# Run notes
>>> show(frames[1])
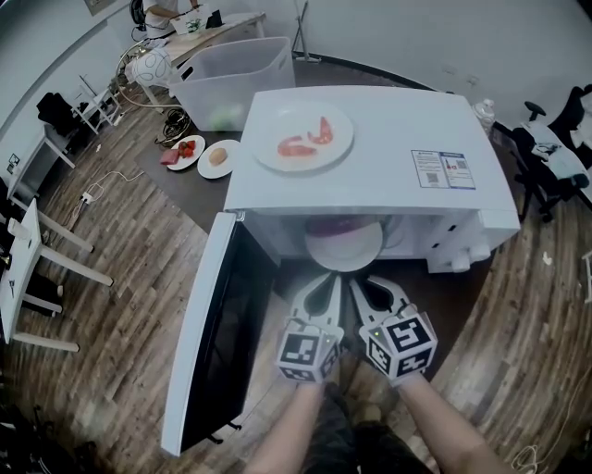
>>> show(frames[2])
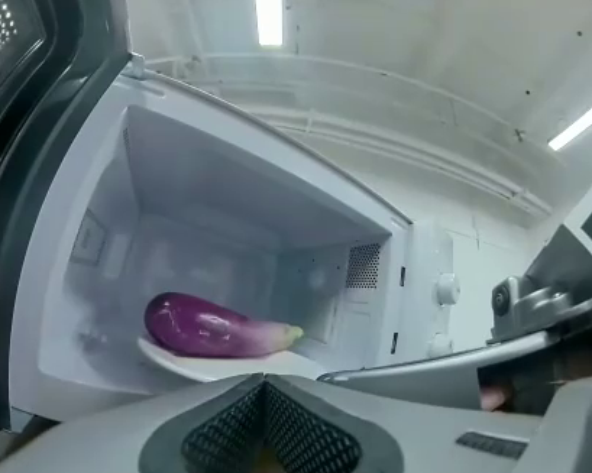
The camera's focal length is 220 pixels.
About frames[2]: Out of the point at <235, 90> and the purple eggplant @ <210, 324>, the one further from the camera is the point at <235, 90>.
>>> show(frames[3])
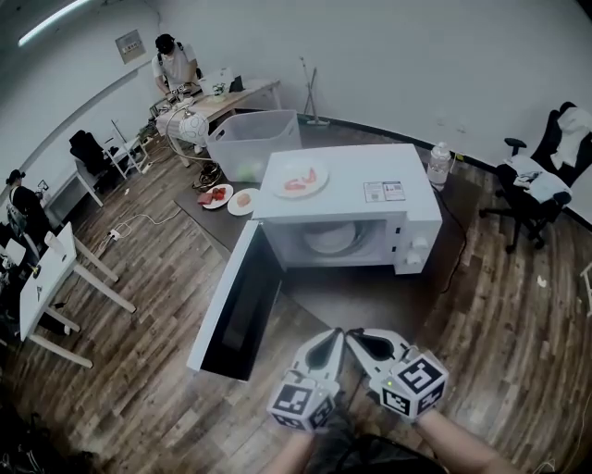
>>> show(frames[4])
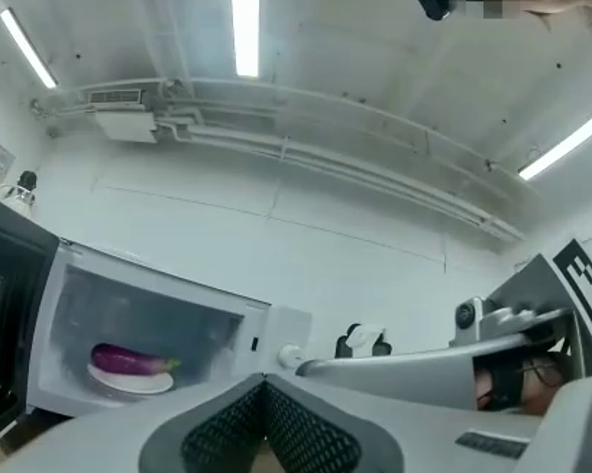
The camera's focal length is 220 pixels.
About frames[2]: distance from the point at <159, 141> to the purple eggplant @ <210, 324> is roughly 147 mm
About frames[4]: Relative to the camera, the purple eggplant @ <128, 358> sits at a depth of 267 mm.
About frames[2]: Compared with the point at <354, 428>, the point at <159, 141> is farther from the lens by 95 mm.
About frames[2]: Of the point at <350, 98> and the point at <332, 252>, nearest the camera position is the point at <332, 252>.
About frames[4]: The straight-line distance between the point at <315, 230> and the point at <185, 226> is 1527 mm.
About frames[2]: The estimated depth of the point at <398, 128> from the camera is 2472 mm.
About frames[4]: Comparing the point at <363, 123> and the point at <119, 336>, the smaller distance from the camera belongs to the point at <119, 336>.
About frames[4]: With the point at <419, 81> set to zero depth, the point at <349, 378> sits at -2091 mm.
